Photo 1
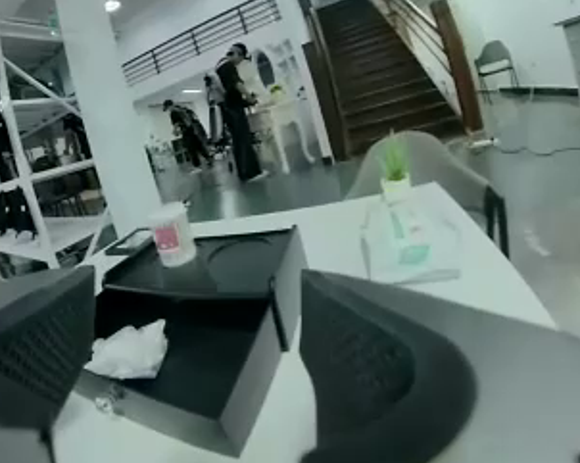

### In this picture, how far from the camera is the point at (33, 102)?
1.049 meters

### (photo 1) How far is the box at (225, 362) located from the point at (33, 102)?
1.689 meters

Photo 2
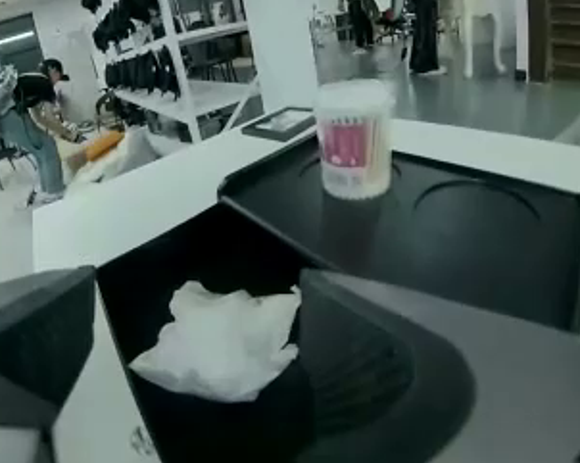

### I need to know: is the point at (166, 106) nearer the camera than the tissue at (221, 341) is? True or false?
false

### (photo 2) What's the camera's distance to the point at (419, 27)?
2.459 meters

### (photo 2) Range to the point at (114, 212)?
0.364 meters

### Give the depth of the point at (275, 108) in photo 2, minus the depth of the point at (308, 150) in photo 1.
-1.906 meters

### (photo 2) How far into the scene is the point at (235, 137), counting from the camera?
0.552 meters

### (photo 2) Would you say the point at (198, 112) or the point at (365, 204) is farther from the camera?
the point at (198, 112)

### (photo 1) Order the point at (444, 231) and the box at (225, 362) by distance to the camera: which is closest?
the box at (225, 362)

